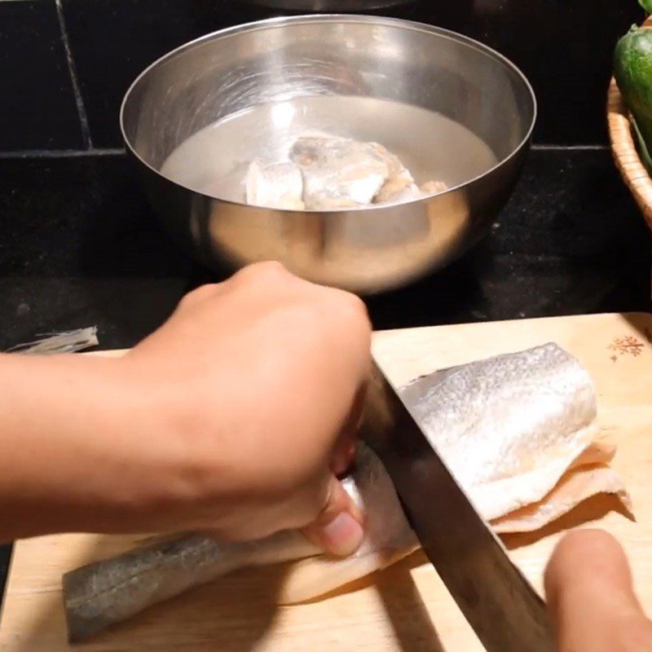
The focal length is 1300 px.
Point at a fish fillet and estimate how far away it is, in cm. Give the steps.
Position in the image: (482, 450)
Endpoints: (71, 621), (592, 409)
Apparent size = sqrt((592 - 71)^2 + (621 - 409)^2) = 562 px
Actual size: about 27.2 cm
Depth = focal length * actual size / apparent size = 1300 * 27.2 / 562 = 62.9 cm
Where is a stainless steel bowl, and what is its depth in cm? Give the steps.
Position in the image: (332, 71)
Endpoints: (123, 133), (527, 146)
Apparent size = sqrt((527 - 123)^2 + (146 - 133)^2) = 404 px
Actual size: about 24.4 cm
Depth = focal length * actual size / apparent size = 1300 * 24.4 / 404 = 78.5 cm
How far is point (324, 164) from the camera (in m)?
0.78
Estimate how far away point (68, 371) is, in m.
0.48
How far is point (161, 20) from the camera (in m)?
0.83
